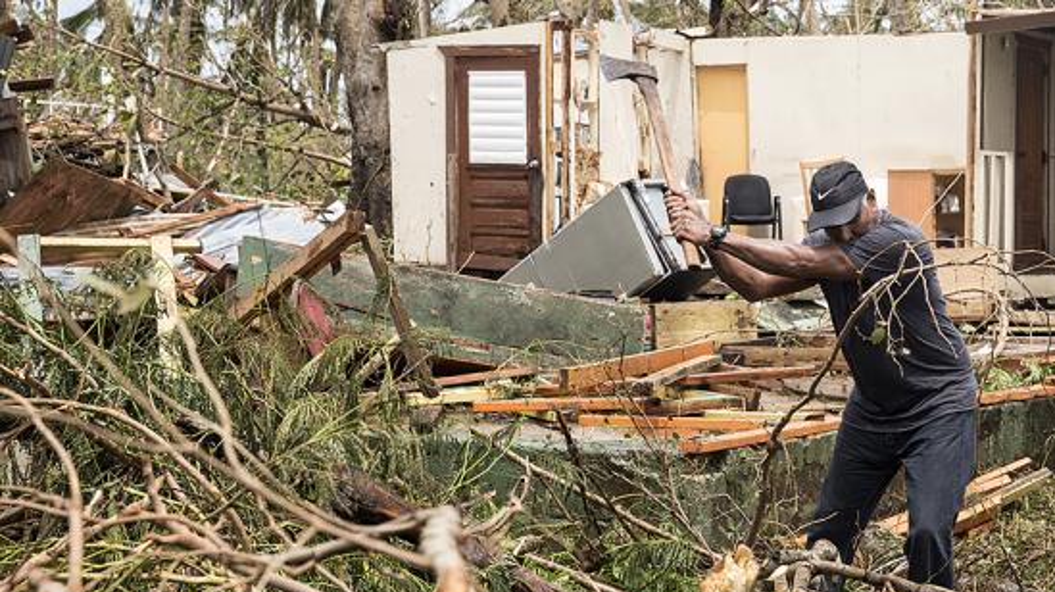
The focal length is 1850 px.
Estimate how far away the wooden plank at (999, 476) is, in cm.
963.7
